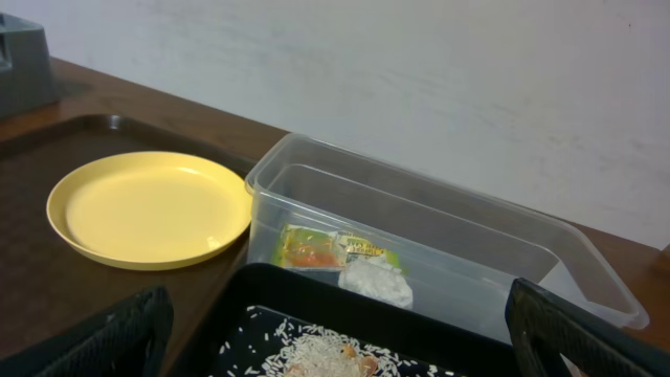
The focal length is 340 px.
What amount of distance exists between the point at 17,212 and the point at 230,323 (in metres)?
0.225

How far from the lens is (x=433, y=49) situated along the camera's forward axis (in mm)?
525

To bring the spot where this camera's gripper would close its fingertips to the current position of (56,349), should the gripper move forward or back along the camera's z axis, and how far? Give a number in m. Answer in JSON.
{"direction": "back", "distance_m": 0.033}

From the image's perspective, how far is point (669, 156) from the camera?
53.8 cm

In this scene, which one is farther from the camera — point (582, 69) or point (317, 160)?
point (582, 69)

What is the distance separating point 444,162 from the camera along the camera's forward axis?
60.6cm

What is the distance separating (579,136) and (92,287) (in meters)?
0.673

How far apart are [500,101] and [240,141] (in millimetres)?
423

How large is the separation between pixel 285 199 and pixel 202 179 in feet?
0.644

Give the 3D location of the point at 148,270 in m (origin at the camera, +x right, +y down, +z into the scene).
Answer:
(-0.155, 0.071, 0.285)

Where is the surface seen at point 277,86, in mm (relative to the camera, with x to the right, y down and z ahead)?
(-94, -176, 594)

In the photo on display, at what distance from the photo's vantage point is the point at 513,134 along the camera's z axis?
1.846 feet

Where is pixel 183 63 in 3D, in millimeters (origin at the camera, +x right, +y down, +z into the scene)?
(-265, -221, 603)

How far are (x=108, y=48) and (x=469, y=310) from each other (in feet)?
2.348

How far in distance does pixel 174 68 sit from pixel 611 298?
26.99 inches

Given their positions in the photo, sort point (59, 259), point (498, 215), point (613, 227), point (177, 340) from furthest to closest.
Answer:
point (613, 227)
point (498, 215)
point (59, 259)
point (177, 340)

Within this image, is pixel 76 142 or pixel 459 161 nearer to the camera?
pixel 76 142

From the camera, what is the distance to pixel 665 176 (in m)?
0.553

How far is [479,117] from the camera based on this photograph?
55.9cm

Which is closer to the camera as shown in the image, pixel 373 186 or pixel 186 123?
pixel 373 186

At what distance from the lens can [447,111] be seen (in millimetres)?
564

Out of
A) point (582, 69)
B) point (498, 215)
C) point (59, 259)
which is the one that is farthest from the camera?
point (582, 69)

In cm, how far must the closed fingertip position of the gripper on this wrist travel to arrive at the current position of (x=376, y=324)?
19.8

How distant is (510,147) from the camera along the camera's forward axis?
1.882 ft

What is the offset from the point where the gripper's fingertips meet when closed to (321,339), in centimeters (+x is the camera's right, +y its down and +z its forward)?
(-0.8, 8.7, 17.6)

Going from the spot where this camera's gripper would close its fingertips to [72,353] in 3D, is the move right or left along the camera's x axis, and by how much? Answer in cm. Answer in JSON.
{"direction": "left", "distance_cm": 4.9}

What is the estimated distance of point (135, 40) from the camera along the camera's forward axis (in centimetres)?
59.9
